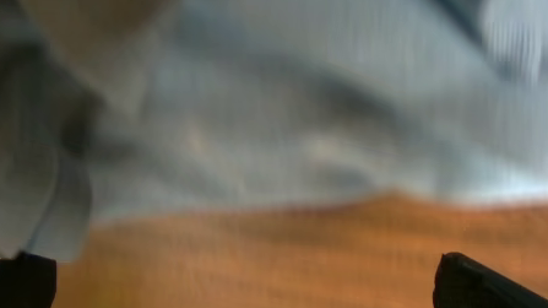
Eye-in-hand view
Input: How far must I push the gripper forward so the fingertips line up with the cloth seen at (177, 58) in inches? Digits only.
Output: 0.9
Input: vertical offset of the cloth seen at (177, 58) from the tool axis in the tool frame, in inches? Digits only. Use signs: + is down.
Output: -1.7
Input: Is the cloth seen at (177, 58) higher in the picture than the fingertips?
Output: yes
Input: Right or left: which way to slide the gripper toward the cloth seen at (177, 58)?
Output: left
